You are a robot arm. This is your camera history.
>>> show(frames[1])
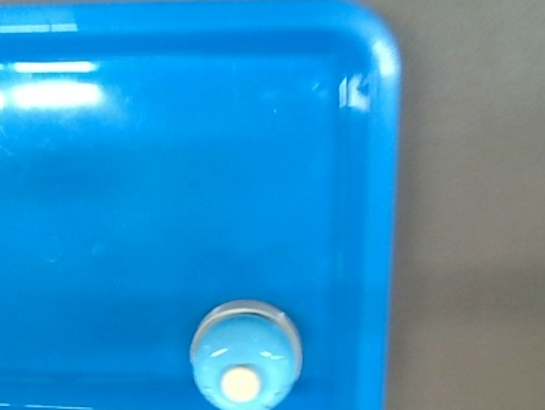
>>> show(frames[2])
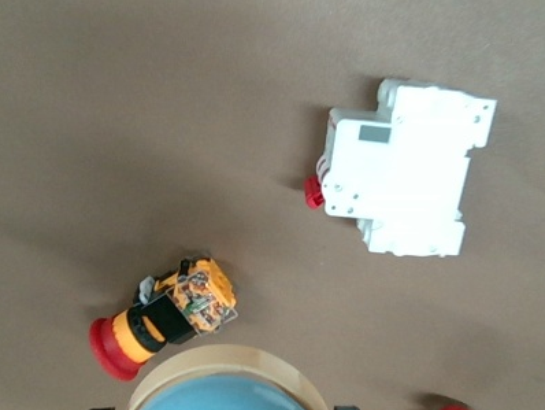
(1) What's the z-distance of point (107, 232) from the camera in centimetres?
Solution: Approximately 28.6 centimetres.
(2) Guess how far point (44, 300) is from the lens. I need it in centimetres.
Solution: 29.9 centimetres.
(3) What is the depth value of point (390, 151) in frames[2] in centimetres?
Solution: 23.6 centimetres.
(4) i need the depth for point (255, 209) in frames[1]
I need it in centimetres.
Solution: Around 30.1 centimetres.
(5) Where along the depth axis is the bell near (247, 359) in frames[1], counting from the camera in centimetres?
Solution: Depth: 28.0 centimetres.
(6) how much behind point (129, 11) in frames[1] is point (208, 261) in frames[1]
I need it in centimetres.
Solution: Around 5.2 centimetres deeper.
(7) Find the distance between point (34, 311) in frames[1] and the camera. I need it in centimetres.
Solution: I'd say 32.3 centimetres.
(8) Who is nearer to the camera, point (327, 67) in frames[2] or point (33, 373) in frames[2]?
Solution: The nearer one is point (327, 67) in frames[2].
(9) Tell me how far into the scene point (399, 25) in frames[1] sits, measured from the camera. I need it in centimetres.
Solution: I'd say 28.2 centimetres.
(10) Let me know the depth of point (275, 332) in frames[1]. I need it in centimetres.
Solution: It's about 29.5 centimetres away.
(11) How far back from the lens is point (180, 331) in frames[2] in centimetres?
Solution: 27.2 centimetres.
